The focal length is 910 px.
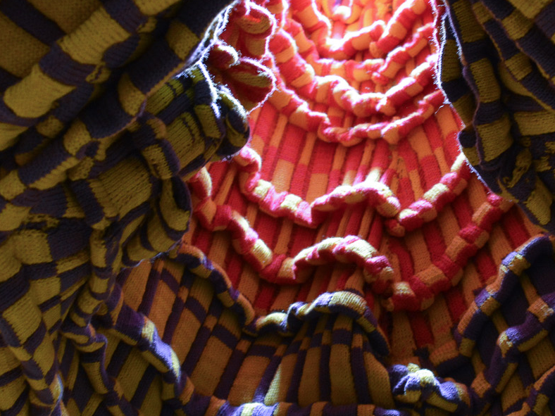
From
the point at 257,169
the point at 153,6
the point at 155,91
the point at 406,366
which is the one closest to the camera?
the point at 153,6

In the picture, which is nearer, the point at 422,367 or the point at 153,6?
the point at 153,6

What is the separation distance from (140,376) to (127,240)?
166 mm

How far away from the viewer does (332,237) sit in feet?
2.81

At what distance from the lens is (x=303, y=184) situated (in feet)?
3.04

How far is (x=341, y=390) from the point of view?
72 centimetres

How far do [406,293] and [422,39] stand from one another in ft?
1.00

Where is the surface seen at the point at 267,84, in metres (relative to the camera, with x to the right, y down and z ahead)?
(-0.01, -0.09, 0.66)

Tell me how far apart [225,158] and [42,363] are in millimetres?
166

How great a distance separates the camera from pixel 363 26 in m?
1.04

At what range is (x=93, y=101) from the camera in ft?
1.58

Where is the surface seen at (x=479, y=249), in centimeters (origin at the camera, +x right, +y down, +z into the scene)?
(18, 4, 81)

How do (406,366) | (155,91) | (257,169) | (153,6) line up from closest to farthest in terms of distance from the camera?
(153,6), (155,91), (406,366), (257,169)

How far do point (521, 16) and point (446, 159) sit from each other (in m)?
0.45

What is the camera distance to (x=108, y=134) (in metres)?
0.48

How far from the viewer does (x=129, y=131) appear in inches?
21.5

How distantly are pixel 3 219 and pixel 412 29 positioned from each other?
602mm

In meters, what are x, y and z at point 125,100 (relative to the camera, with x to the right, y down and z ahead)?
(-0.07, -0.05, 0.47)

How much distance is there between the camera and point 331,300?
0.76 m

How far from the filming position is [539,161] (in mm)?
554

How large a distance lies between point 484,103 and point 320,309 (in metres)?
0.29

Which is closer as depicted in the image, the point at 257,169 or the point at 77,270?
the point at 77,270

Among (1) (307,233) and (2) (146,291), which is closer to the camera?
(2) (146,291)
